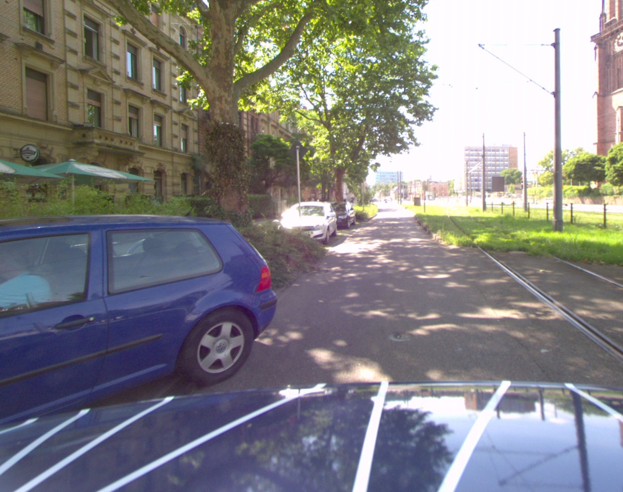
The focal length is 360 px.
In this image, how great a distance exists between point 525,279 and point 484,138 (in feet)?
89.8

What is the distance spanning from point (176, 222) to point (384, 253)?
10.7 meters

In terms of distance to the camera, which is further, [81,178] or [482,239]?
[81,178]

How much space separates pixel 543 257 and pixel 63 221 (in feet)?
42.6

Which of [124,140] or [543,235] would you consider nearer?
[543,235]

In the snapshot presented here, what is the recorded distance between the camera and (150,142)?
25381 mm

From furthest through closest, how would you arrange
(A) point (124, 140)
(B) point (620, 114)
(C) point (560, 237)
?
(B) point (620, 114) > (A) point (124, 140) > (C) point (560, 237)

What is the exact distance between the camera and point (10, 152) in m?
17.2

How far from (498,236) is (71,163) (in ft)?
55.8

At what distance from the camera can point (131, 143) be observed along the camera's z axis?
2213 centimetres

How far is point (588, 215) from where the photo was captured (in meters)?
23.1

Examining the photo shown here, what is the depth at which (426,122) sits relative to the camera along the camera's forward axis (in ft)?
73.9

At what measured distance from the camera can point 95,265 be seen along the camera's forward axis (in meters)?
2.97

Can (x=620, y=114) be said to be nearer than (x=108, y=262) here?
No

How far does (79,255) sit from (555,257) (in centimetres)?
915

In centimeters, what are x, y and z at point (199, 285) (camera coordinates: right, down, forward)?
(-88, 31, 335)

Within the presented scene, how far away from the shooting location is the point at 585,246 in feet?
29.4

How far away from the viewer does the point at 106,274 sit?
297 cm

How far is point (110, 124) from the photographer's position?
72.4ft

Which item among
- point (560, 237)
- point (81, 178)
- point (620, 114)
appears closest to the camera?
point (560, 237)

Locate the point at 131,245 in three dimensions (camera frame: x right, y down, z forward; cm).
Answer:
(-132, -3, 314)

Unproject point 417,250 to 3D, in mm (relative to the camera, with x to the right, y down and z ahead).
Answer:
(3430, 176, 10952)

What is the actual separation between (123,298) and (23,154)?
1792 cm
